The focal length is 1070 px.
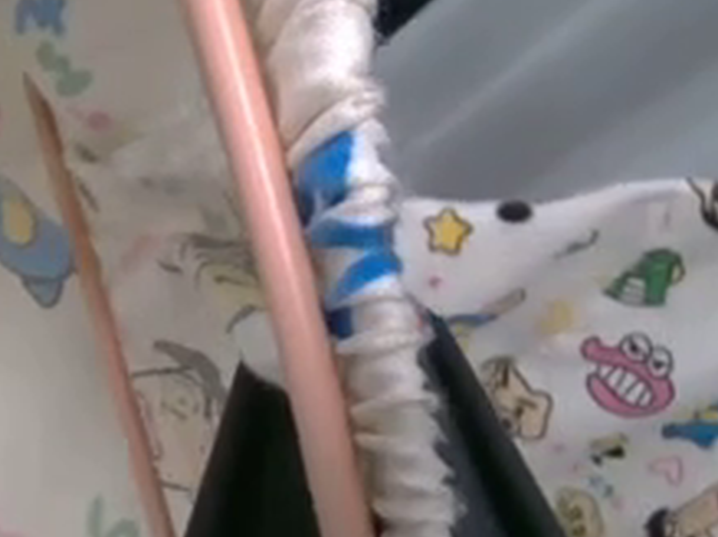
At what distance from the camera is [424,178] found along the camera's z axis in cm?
159.6

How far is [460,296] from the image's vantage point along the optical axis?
0.523m

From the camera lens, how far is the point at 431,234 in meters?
0.522

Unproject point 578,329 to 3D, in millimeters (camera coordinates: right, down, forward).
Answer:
(108, 31, 540)

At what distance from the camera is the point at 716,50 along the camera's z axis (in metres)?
1.261

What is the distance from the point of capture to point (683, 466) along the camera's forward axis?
62.0cm

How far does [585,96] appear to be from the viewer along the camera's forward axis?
1.391 metres

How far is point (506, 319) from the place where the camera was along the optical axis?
53.9 centimetres

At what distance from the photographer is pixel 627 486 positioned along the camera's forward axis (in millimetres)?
654

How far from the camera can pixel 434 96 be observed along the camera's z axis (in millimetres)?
1581
